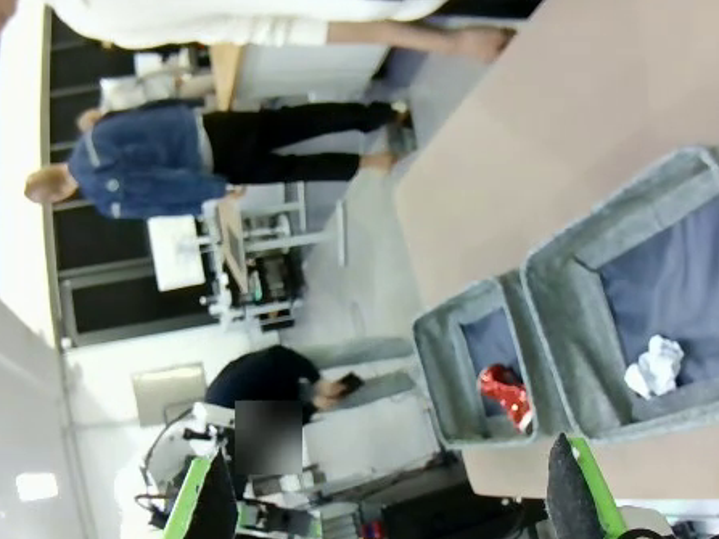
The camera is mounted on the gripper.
<question>distance camera pixel (145, 176)
Report lengths in m. Roughly is fine.</question>
<answer>Roughly 2.5 metres.</answer>
<question>How far is the red can at pixel (501, 390) located from pixel (554, 60), in m? Roughly is fine.</question>
<answer>Roughly 0.4 metres.</answer>
<question>Find the distance between pixel (658, 370) and pixel (394, 282). Report lengths in m. Roughly is fine.</question>
<answer>Roughly 2.9 metres.</answer>
<question>What's the depth of the red can at pixel (501, 390) in this frame, in m? Roughly is fine.</question>
<answer>Roughly 0.8 metres.</answer>
<question>Give me the range from the camera to pixel (82, 499). Report lengths in m. Roughly is fine.</question>
<answer>Roughly 5.2 metres.</answer>
